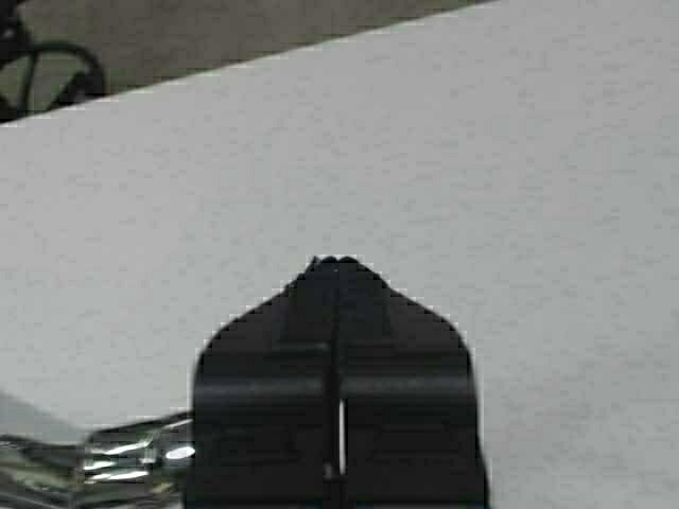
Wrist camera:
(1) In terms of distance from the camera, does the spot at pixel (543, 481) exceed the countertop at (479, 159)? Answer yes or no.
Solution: No
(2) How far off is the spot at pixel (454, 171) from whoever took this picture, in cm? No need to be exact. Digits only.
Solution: 56
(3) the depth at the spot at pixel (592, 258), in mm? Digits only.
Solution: 486
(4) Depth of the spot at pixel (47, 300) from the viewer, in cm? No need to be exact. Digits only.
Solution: 58
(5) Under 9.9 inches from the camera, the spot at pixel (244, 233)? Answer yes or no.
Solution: No
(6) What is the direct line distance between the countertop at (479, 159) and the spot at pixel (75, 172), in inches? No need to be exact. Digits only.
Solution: 15
